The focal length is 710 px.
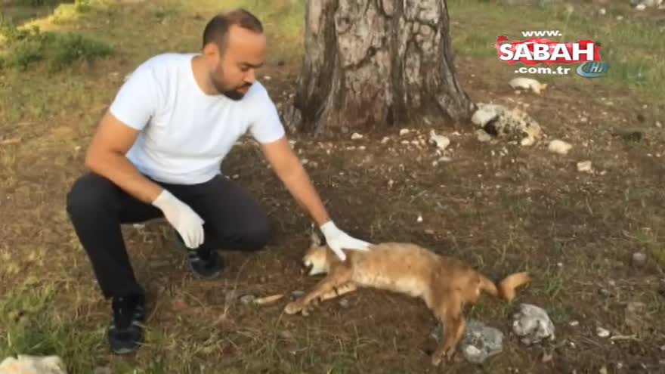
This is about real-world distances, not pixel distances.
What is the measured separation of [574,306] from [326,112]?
6.33 feet

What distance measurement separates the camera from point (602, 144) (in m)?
4.11

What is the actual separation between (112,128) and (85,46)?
11.7 ft

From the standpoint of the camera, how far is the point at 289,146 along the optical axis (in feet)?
9.32

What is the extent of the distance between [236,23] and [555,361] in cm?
164

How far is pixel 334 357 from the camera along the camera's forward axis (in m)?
2.50

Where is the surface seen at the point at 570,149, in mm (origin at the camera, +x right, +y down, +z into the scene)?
(1365, -216, 4043)

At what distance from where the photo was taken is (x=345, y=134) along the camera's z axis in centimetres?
411

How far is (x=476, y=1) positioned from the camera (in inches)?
311

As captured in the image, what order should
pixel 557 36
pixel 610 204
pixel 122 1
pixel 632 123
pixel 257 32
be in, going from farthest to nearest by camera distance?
pixel 122 1, pixel 557 36, pixel 632 123, pixel 610 204, pixel 257 32

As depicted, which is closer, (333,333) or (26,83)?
(333,333)

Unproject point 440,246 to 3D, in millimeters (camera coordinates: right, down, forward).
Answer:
(484, 266, 3148)

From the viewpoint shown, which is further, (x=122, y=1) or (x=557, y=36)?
(x=122, y=1)

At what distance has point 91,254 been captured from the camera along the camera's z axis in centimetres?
248

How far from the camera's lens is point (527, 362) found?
8.19 feet

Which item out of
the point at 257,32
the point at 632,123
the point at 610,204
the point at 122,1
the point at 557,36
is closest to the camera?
the point at 257,32

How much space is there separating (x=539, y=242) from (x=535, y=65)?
2867 mm

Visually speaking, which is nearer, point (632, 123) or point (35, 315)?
point (35, 315)

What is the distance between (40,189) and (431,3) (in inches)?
92.5

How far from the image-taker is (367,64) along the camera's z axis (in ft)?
13.2

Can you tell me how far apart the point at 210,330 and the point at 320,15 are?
7.03 feet

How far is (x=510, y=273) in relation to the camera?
2965 millimetres

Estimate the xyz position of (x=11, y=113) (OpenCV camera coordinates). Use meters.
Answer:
(-2.09, -0.48, 4.61)
